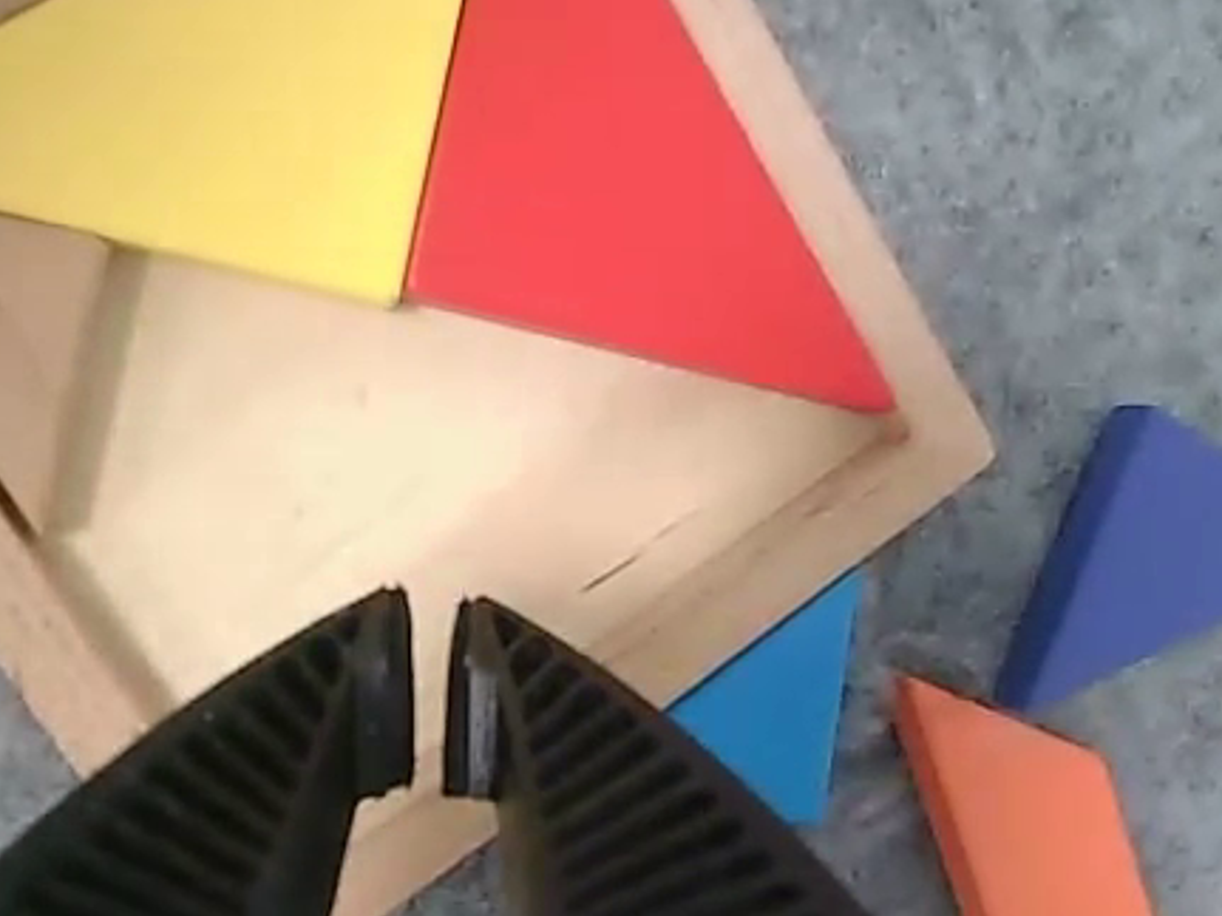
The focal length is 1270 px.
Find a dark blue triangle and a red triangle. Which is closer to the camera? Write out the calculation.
Dark blue triangle: at (1158, 545), depth ≈ 18.6 cm
Red triangle: at (619, 174), depth ≈ 16.2 cm
Depths: 16.2 < 18.6
Closer to the camera: red triangle
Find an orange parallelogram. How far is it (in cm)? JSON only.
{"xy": [1030, 838], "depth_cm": 18.1}
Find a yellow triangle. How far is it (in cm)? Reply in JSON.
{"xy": [208, 89], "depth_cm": 15.0}
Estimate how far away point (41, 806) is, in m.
0.156
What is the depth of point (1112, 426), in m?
0.190
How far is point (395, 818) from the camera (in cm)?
15.8
